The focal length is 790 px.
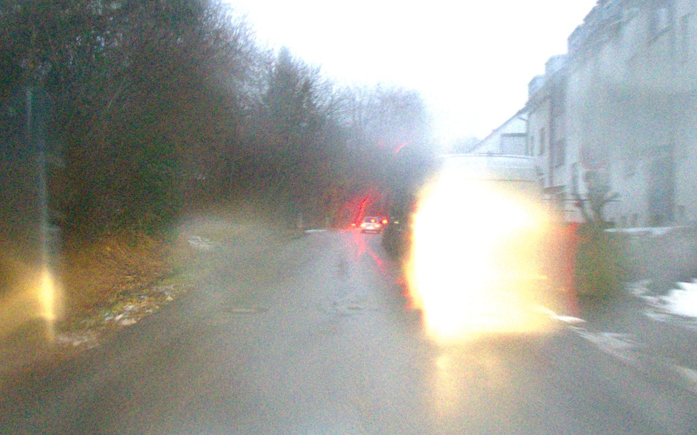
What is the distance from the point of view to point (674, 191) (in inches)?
968

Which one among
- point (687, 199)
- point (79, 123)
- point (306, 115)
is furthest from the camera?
point (306, 115)

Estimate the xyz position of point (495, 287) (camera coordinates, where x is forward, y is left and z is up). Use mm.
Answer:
(12886, -2398, -1079)

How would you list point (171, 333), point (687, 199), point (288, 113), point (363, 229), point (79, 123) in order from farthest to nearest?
point (363, 229)
point (288, 113)
point (687, 199)
point (79, 123)
point (171, 333)

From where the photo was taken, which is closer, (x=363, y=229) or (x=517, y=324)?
(x=517, y=324)

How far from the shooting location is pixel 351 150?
4898 cm

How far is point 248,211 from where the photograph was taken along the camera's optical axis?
4097 cm

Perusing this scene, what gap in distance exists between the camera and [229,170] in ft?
111

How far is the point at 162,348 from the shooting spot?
906 centimetres

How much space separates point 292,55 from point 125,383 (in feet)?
163

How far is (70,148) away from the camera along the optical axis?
1383 cm

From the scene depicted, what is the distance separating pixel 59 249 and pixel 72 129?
3.84 metres

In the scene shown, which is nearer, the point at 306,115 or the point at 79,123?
the point at 79,123

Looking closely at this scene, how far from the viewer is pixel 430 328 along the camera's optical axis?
1066 cm

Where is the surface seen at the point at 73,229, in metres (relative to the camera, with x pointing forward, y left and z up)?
(15.88, 5.61, -0.23)

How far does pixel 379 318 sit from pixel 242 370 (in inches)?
171

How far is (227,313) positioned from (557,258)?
6461 millimetres

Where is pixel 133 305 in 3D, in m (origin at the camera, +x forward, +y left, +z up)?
(12.75, 3.52, -1.37)

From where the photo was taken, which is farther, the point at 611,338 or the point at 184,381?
the point at 611,338

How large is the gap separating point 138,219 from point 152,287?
5.29 meters

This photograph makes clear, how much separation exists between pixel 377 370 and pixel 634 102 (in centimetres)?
2419

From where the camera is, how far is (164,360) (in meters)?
8.34

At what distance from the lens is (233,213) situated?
38.5m
